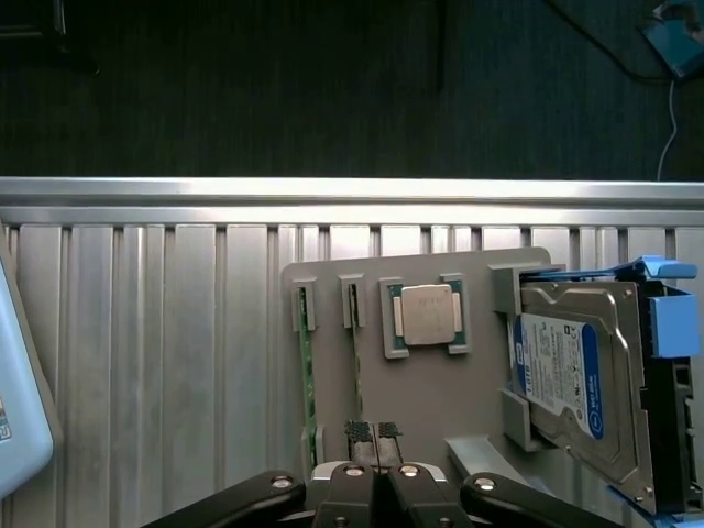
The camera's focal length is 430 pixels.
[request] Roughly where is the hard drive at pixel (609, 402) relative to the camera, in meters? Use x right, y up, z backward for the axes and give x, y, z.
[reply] 0.125, -0.064, -0.207
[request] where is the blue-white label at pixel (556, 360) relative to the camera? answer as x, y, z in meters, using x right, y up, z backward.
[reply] 0.122, -0.054, -0.255
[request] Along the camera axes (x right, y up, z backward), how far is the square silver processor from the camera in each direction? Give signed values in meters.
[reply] 0.055, -0.026, -0.317
